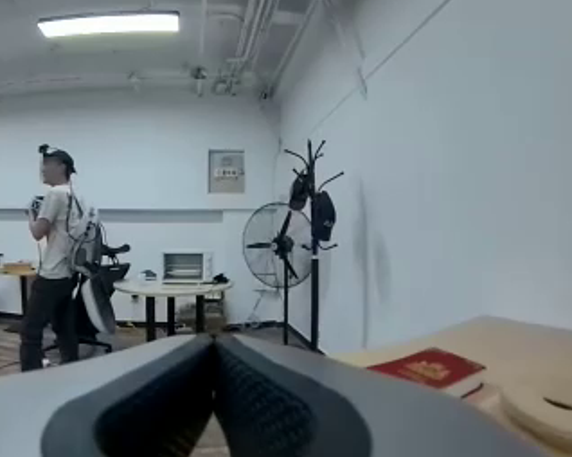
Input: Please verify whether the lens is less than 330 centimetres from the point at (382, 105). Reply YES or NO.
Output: YES.
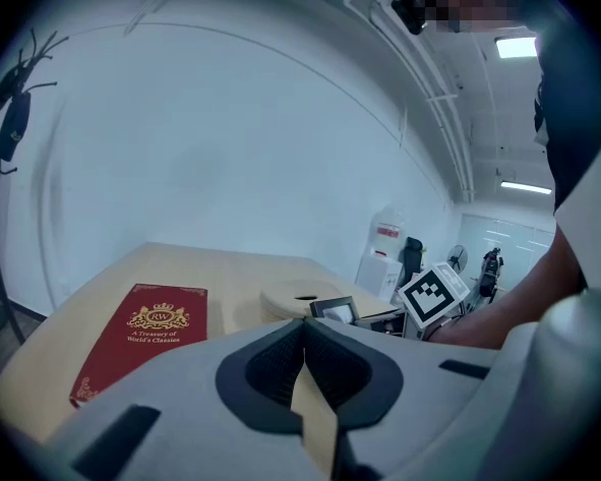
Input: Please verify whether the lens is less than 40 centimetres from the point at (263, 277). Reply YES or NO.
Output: NO.
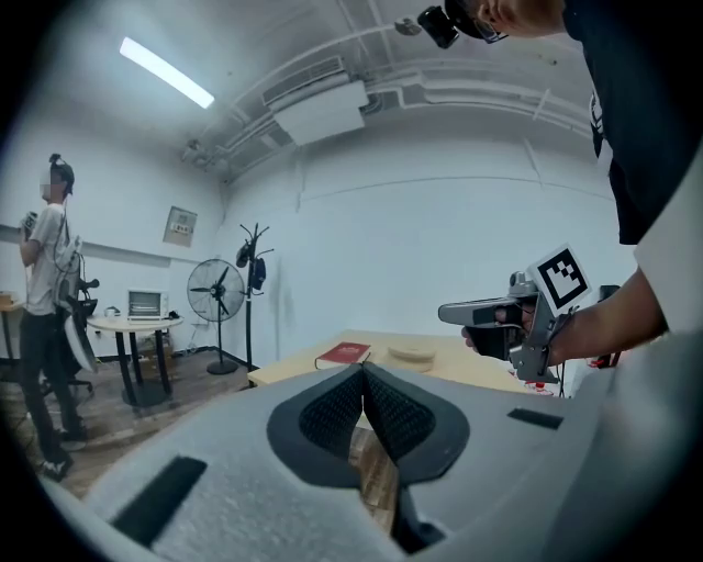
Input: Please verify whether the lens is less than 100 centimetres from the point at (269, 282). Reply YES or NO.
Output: NO.
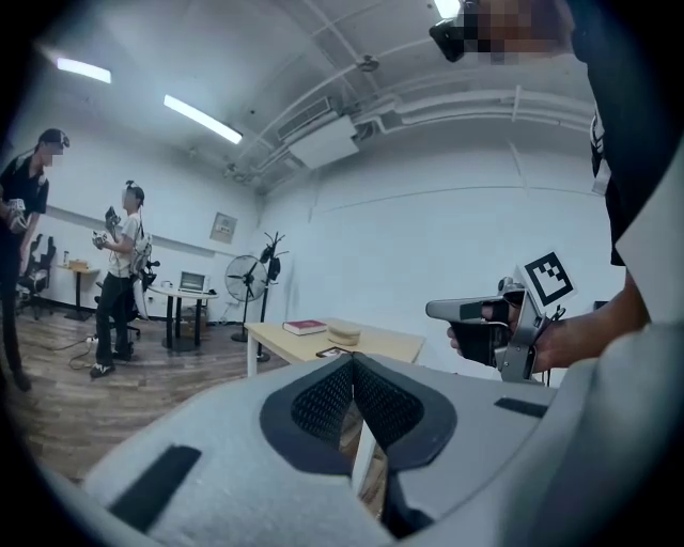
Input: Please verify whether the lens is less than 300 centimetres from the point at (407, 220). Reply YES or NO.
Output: YES.
